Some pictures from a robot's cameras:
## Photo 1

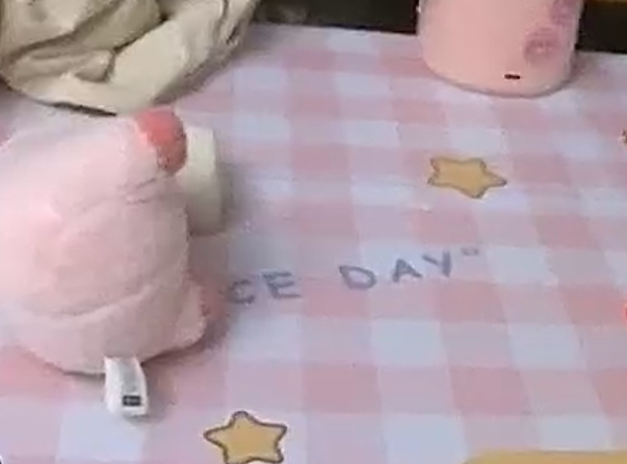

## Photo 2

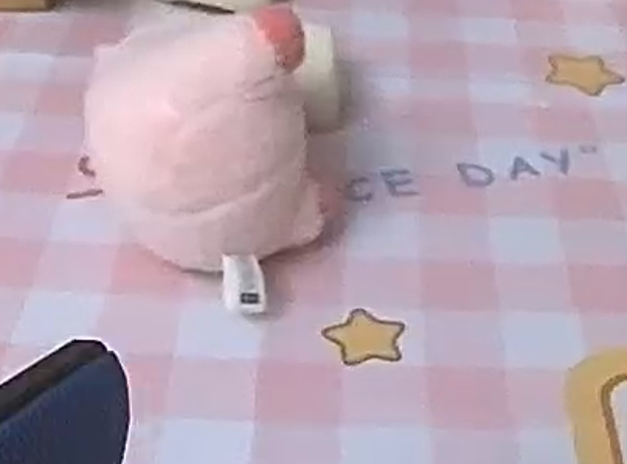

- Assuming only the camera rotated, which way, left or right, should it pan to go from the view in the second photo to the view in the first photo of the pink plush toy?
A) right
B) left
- A
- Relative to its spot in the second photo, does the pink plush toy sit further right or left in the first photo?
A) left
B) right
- A
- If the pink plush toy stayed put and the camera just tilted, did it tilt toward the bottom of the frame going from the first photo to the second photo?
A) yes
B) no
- A
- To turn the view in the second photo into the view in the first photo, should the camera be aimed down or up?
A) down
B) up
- B
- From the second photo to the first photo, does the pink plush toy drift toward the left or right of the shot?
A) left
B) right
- A
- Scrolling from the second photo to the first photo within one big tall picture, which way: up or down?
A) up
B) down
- A
